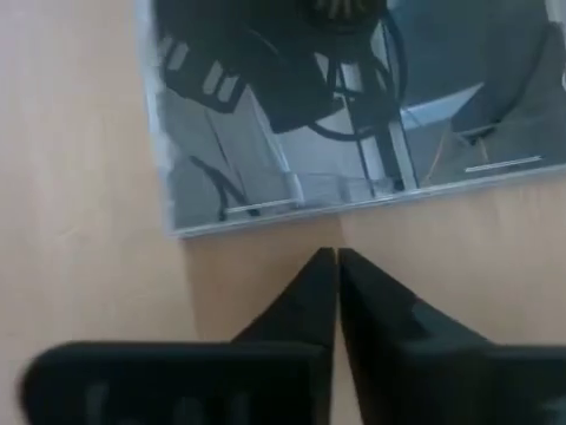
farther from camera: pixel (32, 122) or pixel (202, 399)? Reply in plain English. Of pixel (32, 122) and pixel (202, 399), the one farther from the camera is pixel (32, 122).
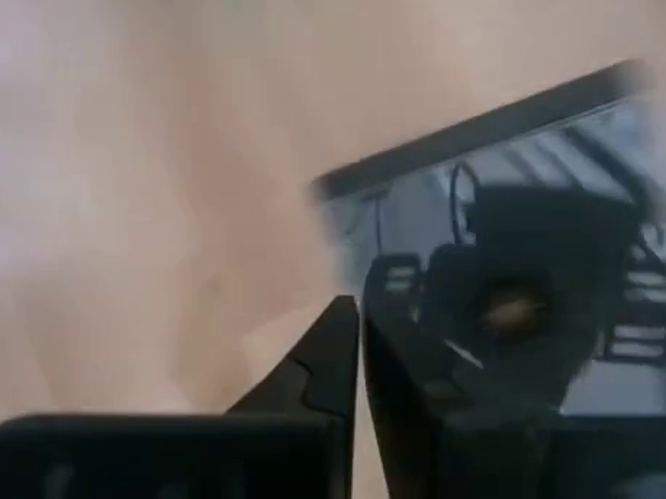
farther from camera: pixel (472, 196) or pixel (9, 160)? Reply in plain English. Of pixel (472, 196) and pixel (9, 160), the one farther from the camera is pixel (9, 160).
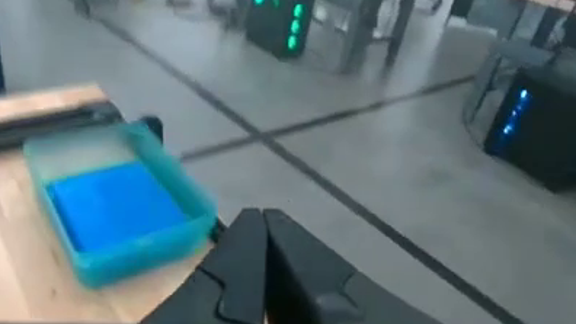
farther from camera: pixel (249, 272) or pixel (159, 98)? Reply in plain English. Of pixel (249, 272) and pixel (159, 98), the one farther from the camera is pixel (159, 98).
